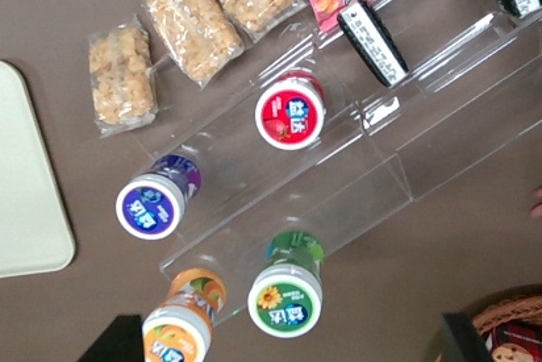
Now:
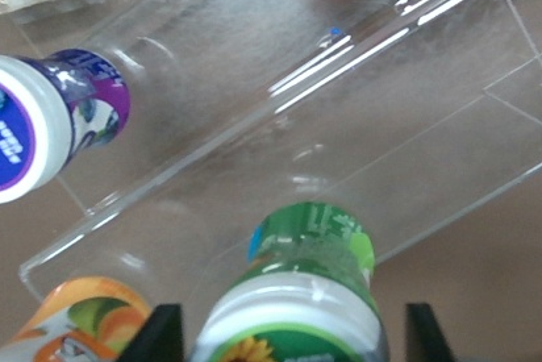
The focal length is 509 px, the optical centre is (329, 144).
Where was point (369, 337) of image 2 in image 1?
[311, 285]
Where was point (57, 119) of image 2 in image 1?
[181, 201]
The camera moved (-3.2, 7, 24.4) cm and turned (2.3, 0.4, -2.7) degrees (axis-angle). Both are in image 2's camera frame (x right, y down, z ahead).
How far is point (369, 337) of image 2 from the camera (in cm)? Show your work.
Same point in image 1: (311, 285)
Lens distortion: small
Without the rotation = (311, 285) rotated by (-2.3, -0.4, 2.7) degrees = (300, 306)
Shift in x = 300 - 369 = -69 px
Pixels from centre = 300 - 329 = -29 px
Depth = (focal length * move right - pixels from centre * move ahead) / shift = (509 * (-3.2) - (-29) * 24.4) / (-69) = (-1628.8 - (-707.6)) / (-69) = -921.2 / (-69) = 13.4 cm
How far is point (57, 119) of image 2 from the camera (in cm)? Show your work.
Same point in image 1: (181, 201)
Lens distortion: small
Without the rotation = (181, 201) rotated by (-2.3, -0.4, 2.7) degrees = (173, 215)
Shift in x = 173 - 57 = 116 px
Pixels from centre = 173 - 329 = -156 px
Depth = (focal length * move right - pixels from centre * move ahead) / shift = (509 * (-3.2) - (-156) * 24.4) / 116 = (-1628.8 - (-3806.4)) / 116 = 2177.6 / 116 = 18.8 cm
